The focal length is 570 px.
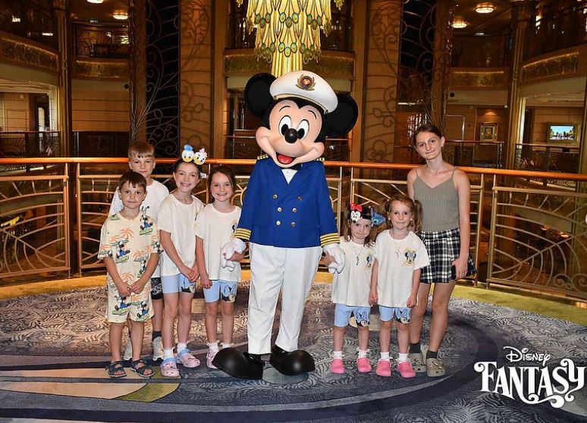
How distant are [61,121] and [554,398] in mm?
12564

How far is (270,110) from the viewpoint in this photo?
291cm

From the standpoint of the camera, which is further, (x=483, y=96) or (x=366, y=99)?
(x=483, y=96)

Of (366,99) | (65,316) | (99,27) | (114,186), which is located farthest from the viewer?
(99,27)

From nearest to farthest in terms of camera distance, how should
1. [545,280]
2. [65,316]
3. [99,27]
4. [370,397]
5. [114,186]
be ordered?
[370,397], [65,316], [545,280], [114,186], [99,27]

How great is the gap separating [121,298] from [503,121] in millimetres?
18719

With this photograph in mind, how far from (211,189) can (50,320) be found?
1.62m

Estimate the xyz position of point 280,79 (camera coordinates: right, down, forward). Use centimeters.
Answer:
(-7, -66, 282)

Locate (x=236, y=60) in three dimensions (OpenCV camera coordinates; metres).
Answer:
(-1.14, -3.06, 11.52)

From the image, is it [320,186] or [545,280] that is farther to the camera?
[545,280]

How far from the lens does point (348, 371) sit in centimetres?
298

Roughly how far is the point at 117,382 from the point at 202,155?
1.21 m

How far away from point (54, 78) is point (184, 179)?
11644 mm

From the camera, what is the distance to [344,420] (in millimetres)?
2453

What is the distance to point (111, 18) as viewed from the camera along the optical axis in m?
15.6

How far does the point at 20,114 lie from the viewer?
17.3 m

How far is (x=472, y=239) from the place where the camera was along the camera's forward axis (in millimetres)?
10242

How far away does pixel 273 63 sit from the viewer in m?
3.49

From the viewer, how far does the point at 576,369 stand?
3072mm

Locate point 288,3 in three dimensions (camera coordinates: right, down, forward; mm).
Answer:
(-29, -1214, 3318)

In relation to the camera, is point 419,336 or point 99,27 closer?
point 419,336

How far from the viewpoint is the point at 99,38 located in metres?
15.6

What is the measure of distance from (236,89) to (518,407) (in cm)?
1057
